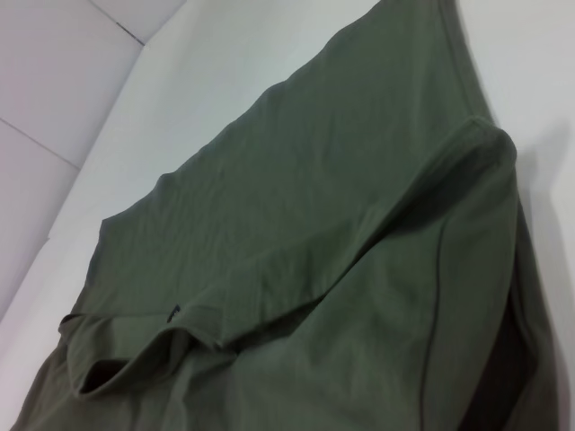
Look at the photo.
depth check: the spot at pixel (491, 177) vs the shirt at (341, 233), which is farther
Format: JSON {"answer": "shirt at (341, 233)"}
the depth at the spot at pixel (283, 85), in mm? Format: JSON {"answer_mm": 549}
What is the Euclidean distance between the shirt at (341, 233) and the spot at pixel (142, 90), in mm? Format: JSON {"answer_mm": 857}
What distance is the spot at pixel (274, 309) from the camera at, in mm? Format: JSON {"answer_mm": 344}
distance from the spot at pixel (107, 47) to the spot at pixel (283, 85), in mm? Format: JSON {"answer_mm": 883}
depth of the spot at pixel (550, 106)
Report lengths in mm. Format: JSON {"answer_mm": 284}
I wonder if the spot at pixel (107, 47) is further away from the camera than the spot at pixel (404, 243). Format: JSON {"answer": true}
